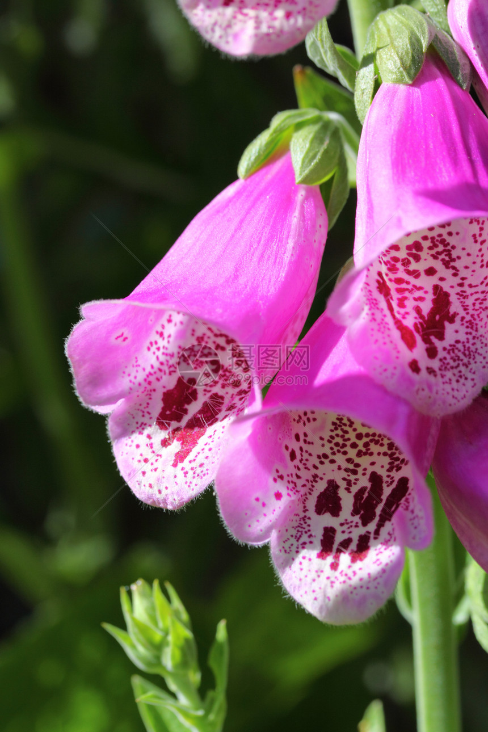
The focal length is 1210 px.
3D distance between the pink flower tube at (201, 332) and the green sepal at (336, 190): 25 mm
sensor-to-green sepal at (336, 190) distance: 153 mm
